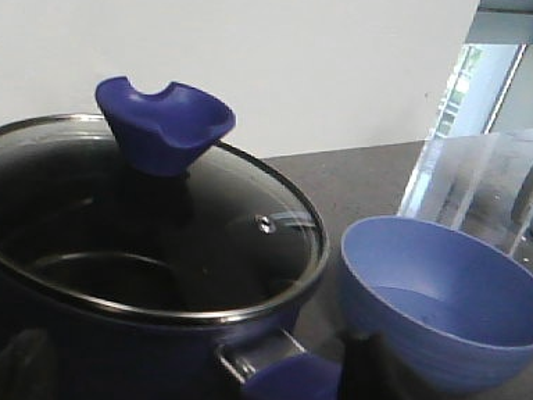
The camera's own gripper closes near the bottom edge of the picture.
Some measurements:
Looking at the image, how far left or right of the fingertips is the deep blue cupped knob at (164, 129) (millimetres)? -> From here, 13 millimetres to the left.
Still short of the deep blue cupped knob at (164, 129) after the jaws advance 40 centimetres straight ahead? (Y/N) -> N
